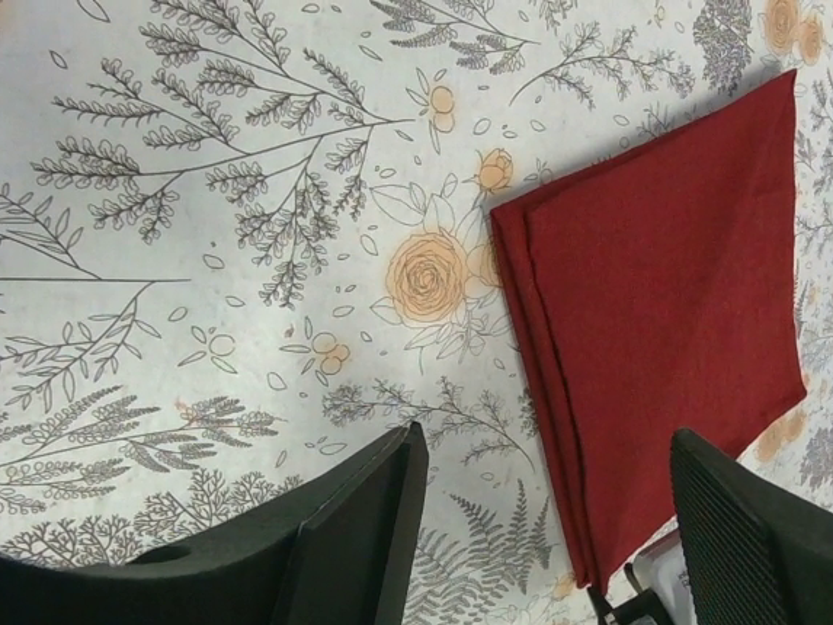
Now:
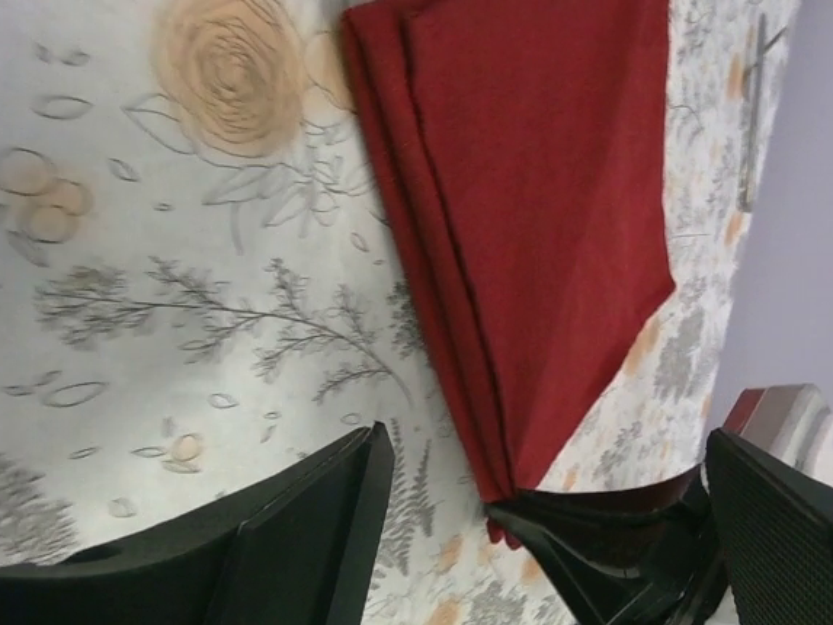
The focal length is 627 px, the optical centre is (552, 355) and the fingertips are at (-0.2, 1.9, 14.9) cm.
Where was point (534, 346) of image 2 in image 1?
[636, 430]
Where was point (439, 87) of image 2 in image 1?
[552, 247]
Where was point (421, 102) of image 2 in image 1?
[536, 259]
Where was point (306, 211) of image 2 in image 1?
[463, 348]
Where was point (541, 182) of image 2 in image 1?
[646, 305]
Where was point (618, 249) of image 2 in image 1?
[737, 356]
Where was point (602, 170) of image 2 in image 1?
[712, 296]
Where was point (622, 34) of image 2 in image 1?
[732, 189]
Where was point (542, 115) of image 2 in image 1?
[649, 256]
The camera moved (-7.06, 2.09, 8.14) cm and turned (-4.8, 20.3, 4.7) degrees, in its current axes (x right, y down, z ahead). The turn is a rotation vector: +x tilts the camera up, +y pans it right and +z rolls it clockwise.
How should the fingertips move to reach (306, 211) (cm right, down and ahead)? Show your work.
Match in image 1: (463, 348)
Lens distortion: small
Corrected for the turn = (463, 348) rotated by (4.8, -20.3, -4.7) degrees = (210, 309)
Shift in y = 309 - 211 = 98 px
Pixels from centre = 309 - 355 = -46 px
Depth = (focal length × move down - pixels from centre × move ahead) / shift = (627 × 2.09 - (-46) × 8.14) / 98 = (1310.43 - (-374.44)) / 98 = 1684.87 / 98 = 17.2 cm
Right of the camera = (x - centre x) × depth / focal length = (306 - 552) × 17.2 / 627 = -6.7 cm
Down from the camera = (y - centre y) × depth / focal length = (211 - 355) × 17.2 / 627 = -4.0 cm
From the fingertips = (right, down, depth) - fingertips = (-6.7, -4.0, 17.2) - (-0.2, 1.9, 14.9) = (-6.5, -5.9, 2.3) cm
If I closed now, would that point be between the fingertips? no
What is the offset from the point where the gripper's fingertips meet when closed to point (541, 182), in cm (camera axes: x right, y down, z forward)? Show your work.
Match in image 1: (646, 305)
Lens distortion: small
Corrected for the turn = (646, 305) rotated by (4.8, -20.3, -4.7) degrees = (414, 252)
Shift in x = 414 - 541 = -127 px
Pixels from centre = 414 - 552 = -138 px
Depth = (focal length × move right - pixels from centre × move ahead) / shift = (627 × (-7.06) - (-138) × 8.14) / (-127) = (-4426.62 - (-1123.32)) / (-127) = -3303.3 / (-127) = 26.0 cm
Right of the camera = (x - centre x) × depth / focal length = (541 - 552) × 26.0 / 627 = -0.5 cm
Down from the camera = (y - centre y) × depth / focal length = (182 - 355) × 26.0 / 627 = -7.2 cm
From the fingertips = (right, down, depth) - fingertips = (-0.5, -7.2, 26.0) - (-0.2, 1.9, 14.9) = (-0.3, -9.1, 11.1) cm
If I closed now, would that point be between the fingertips? no
